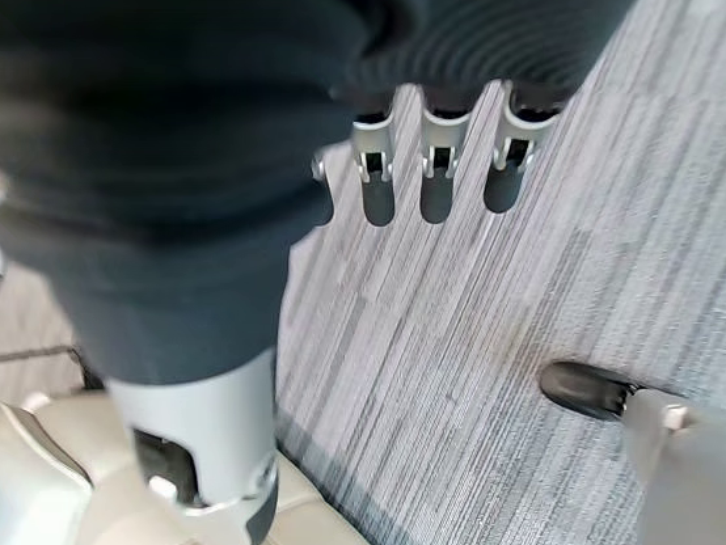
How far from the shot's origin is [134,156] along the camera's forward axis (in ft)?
0.142

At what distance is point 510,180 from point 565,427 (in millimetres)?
501

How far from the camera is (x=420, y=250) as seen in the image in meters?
0.732

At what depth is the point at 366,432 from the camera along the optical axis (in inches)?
28.73

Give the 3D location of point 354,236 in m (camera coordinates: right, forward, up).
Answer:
(-0.017, 0.835, 0.072)

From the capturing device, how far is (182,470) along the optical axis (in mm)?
61

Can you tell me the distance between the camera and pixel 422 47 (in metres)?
0.068

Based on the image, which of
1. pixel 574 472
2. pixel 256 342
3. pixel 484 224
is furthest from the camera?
pixel 484 224

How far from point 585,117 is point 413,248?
0.315 m

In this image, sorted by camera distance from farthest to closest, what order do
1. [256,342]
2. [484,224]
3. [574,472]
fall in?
[484,224]
[574,472]
[256,342]

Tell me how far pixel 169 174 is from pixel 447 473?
0.687 meters

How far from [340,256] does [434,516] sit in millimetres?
499

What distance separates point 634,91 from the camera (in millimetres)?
586

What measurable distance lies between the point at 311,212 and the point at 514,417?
61.5 cm

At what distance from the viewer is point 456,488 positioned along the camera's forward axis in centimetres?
61.9

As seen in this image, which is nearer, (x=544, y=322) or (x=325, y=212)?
(x=325, y=212)

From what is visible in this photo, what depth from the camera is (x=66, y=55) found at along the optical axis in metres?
0.040

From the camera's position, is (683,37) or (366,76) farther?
(683,37)

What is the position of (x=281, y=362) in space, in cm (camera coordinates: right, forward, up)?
(-18.2, 90.4, -20.0)

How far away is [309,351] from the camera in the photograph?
85.1 cm

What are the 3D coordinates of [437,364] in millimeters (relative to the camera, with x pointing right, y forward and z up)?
(122, 672, -152)

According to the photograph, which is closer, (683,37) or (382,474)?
(683,37)

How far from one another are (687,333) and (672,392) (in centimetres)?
7.3
